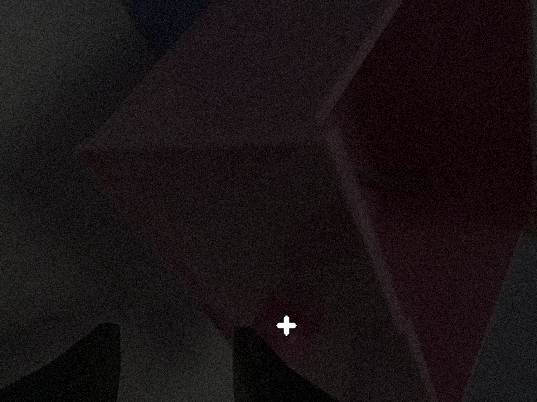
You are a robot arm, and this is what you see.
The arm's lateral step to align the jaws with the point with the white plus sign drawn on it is 3.3 cm to the right.
